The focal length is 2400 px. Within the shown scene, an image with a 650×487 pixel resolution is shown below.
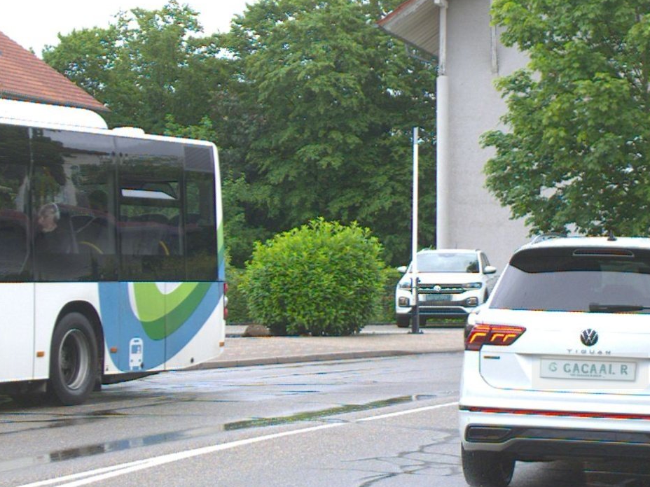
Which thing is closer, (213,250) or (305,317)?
(213,250)

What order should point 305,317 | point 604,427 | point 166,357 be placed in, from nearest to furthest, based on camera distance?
point 604,427
point 166,357
point 305,317

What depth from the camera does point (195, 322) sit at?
25259 mm

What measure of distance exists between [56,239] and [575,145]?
25480 millimetres

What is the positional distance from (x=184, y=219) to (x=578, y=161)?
1051 inches

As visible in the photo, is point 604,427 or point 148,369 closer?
point 604,427

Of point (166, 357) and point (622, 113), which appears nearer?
point (166, 357)

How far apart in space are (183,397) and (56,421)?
4.29 m

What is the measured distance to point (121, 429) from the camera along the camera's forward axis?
790 inches

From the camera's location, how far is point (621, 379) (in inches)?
557

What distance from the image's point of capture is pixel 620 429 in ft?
46.2

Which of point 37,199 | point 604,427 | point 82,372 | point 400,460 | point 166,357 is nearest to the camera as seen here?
point 604,427

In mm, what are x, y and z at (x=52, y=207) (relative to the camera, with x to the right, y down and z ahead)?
(-3055, -401, 26763)

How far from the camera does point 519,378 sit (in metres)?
14.3

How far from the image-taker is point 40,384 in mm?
23181

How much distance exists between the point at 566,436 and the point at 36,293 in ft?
30.4

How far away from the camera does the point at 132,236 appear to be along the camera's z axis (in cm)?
2467

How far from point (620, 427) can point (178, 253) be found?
1183 centimetres

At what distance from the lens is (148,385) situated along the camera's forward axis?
1062 inches

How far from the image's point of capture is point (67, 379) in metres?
23.0

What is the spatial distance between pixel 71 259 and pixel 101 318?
846 mm

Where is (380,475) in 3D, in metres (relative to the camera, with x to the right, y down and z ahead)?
(0.39, 1.61, 16.81)

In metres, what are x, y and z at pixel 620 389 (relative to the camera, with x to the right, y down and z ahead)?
(1.73, 0.85, 14.20)
